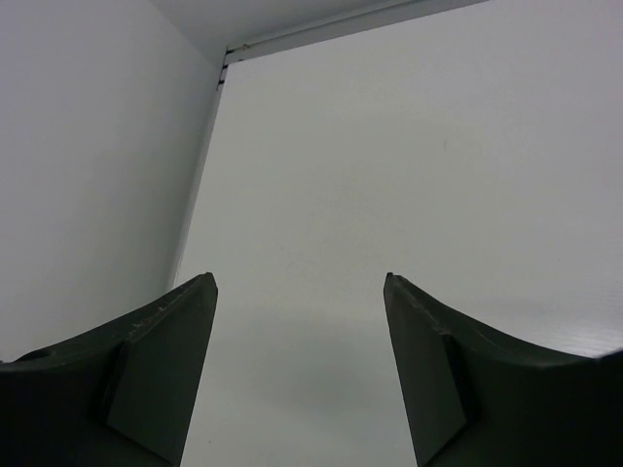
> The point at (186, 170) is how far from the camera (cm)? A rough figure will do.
About 66 cm.
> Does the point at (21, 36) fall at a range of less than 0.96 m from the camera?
Yes.
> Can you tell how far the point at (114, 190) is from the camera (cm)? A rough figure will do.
About 54 cm.
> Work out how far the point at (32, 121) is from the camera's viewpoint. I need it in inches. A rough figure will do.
About 18 in.
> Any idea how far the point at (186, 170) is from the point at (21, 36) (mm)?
About 275 mm.
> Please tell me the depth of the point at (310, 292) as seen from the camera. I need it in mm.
About 417 mm.
